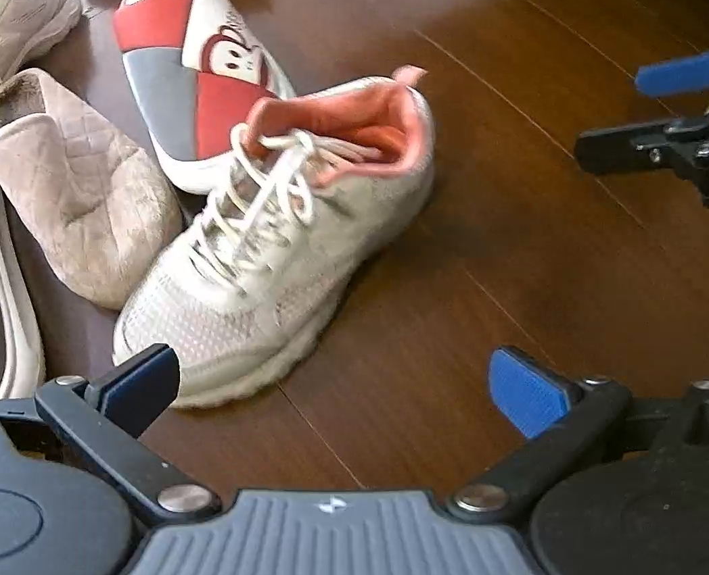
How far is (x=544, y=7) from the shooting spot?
441 mm

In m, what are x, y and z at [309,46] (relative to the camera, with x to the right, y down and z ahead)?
(-0.039, -0.211, 0.403)

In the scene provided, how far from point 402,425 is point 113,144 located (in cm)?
28.5

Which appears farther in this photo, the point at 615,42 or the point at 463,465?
the point at 615,42

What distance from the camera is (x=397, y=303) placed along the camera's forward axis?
1.063 ft

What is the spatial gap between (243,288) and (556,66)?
0.352 metres

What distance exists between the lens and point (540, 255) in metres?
0.336

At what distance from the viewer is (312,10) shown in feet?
1.382

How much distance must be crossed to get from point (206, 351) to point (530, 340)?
20.3 cm

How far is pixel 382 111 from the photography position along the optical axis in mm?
285

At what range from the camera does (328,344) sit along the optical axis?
313 millimetres

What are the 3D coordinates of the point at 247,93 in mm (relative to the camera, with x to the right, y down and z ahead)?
(-72, -131, 316)

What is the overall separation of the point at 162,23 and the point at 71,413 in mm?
320

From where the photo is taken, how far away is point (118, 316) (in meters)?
0.307

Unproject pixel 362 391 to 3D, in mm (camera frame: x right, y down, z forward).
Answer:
(5, 64, 301)

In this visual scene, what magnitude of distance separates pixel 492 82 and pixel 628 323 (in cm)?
23.1

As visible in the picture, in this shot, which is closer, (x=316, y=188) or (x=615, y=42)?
(x=316, y=188)

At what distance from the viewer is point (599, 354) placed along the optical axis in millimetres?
312

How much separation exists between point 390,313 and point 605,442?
0.241 m

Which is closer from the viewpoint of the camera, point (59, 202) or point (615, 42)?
point (59, 202)

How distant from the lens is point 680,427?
7.6 centimetres
